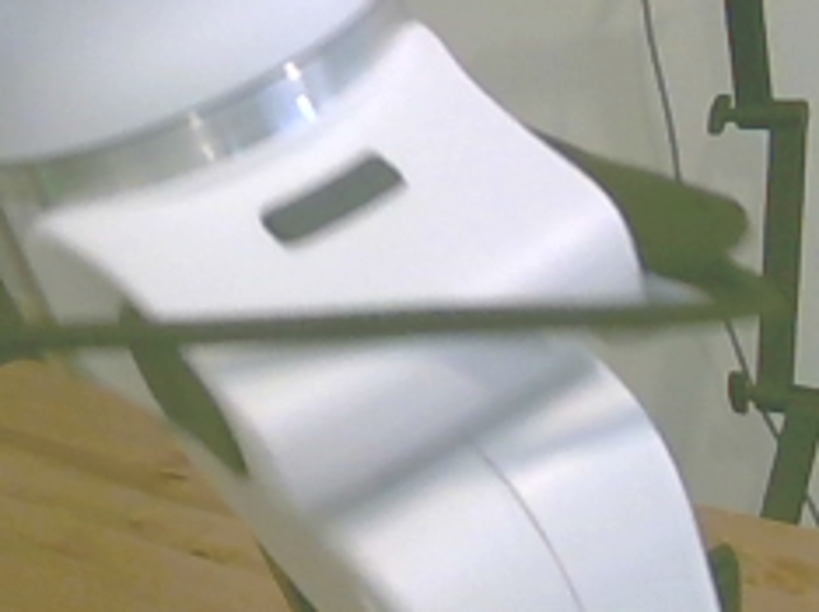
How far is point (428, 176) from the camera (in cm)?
20.1
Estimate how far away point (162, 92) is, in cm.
20.3
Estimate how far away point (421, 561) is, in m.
0.182
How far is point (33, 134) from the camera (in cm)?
21.0
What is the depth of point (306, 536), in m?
0.194
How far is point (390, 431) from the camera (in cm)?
17.8
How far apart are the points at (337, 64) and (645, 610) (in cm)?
9.1
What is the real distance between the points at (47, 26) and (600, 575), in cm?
11.1
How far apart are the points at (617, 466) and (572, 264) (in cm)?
2.9
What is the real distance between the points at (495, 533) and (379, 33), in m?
0.081
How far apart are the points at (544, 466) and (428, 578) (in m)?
0.022
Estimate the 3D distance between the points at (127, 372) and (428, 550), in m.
0.058
